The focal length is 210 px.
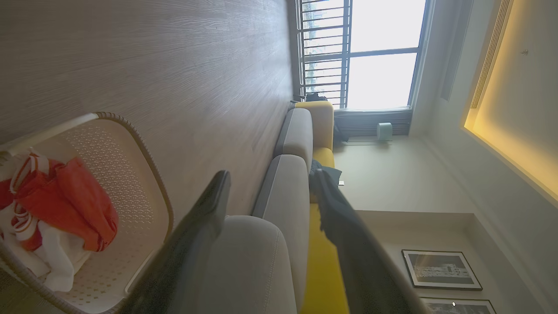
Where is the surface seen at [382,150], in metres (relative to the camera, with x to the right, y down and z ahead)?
(1.729, -0.001, 3.499)

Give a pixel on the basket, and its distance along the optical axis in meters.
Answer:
(131, 188), 0.447 meters

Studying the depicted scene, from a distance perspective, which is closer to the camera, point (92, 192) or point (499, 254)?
point (92, 192)

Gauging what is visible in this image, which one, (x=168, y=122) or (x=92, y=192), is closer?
(x=92, y=192)

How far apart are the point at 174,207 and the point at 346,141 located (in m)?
3.481

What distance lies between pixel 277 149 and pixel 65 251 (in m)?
1.791

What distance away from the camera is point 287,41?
3.067 meters

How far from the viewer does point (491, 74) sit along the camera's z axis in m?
2.577

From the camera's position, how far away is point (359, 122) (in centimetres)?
382.1

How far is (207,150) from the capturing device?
0.909 m

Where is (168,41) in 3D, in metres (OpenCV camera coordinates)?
(-0.350, -0.351, 0.679)

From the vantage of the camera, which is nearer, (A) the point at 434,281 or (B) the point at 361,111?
(A) the point at 434,281

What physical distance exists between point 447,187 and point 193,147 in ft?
10.226

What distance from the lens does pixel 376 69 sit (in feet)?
11.579

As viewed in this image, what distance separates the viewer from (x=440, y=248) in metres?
2.228

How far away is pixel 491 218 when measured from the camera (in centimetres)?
218.1

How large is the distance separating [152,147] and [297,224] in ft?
3.081

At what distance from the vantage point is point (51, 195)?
1.070 feet
